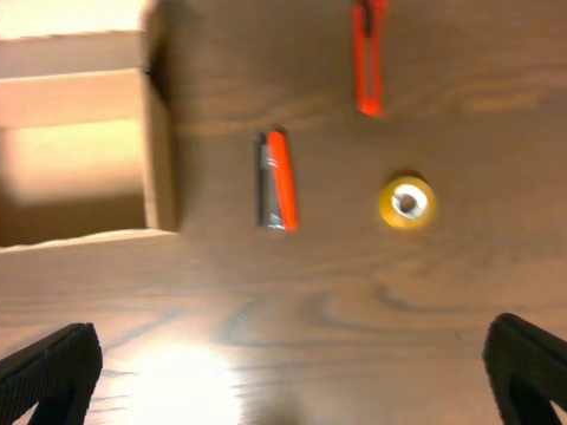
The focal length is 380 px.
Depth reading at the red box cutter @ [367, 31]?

approx. 43.7 centimetres

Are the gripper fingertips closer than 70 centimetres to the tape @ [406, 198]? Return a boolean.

true

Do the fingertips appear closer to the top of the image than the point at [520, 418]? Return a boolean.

true

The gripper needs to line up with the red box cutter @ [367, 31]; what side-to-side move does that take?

right 9.6 centimetres

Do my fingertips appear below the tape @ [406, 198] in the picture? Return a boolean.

true

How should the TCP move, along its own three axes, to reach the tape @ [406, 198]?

right 13.6 centimetres, down 9.2 centimetres, forward 31.9 centimetres

